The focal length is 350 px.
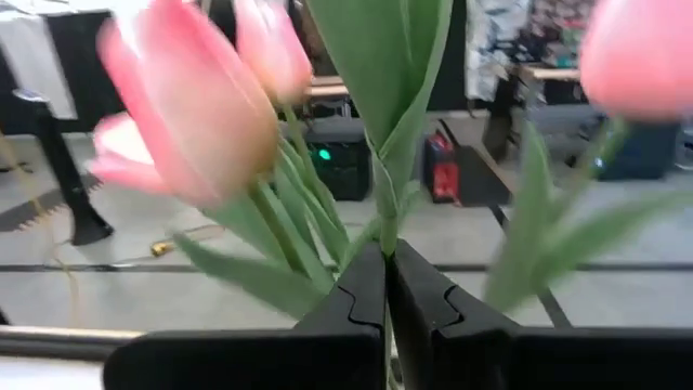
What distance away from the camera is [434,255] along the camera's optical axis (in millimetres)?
2053

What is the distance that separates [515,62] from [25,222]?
4.385 m

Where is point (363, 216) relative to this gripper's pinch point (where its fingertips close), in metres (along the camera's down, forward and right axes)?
(0.125, 2.479, 0.079)

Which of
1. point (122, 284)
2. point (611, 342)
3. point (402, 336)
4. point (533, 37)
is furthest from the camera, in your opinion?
point (533, 37)

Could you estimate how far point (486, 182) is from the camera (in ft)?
9.691

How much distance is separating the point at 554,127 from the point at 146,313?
3.343m

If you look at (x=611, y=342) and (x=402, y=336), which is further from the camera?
(x=402, y=336)

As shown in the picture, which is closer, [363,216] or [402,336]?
[402,336]

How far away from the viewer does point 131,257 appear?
2.260 meters

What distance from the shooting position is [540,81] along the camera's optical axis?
2839 millimetres

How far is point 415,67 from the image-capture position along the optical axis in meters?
0.090

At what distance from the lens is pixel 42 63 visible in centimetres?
426.3

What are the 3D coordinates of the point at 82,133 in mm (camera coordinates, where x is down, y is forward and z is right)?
(-916, 5036, -3911)

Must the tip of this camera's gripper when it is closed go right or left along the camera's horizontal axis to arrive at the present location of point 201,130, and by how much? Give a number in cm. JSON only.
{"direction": "left", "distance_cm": 6.4}

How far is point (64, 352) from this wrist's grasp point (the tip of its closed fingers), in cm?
49.1

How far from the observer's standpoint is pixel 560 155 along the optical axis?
3.291 metres

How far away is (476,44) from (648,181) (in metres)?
3.219

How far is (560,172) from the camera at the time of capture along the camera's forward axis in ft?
9.972

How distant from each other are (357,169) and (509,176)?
1.365 m

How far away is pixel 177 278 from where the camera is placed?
6.654 feet

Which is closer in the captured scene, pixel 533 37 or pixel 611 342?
pixel 611 342

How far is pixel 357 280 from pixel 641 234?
2727 mm

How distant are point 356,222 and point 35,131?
2089mm

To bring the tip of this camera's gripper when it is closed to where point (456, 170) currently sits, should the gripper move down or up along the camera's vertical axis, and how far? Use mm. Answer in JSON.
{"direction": "up", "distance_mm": 210}

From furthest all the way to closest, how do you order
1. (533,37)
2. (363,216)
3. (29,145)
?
1. (29,145)
2. (533,37)
3. (363,216)

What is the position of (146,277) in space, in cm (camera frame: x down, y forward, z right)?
(48.2, 205.8, -121.3)

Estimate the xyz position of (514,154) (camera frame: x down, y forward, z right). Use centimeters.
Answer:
(-41.2, 339.7, 159.7)
